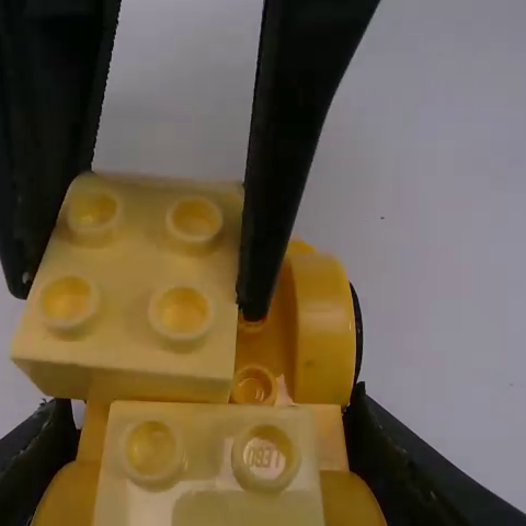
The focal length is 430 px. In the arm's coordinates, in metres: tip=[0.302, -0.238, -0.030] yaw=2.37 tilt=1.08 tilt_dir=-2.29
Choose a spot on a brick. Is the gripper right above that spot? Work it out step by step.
Brick: pixel (138, 286)
Where the gripper would land: (203, 422)
Offset right in the picture ≈ -0.006 m
Offset up in the picture ≈ 0.011 m
Picture right, in the arm's axes = (cos(yaw), sin(yaw)) = (cos(2.37), sin(2.37)) = (-0.717, 0.697)
Picture up, in the arm's axes = (-sin(yaw), cos(yaw)) = (-0.697, -0.717)
Move = offset right * picture right + offset up * picture up = -0.006 * (-0.717, 0.697) + 0.011 * (-0.697, -0.717) = (-0.003, -0.012) m
Target = tip + move = (0.302, -0.238) + (-0.003, -0.012) = (0.299, -0.250) m
Length of the move = sqrt((-0.003)^2 + (-0.012)^2) = 0.012 m
Lined up (within 0.02 m)? 0.012 < 0.02, so yes
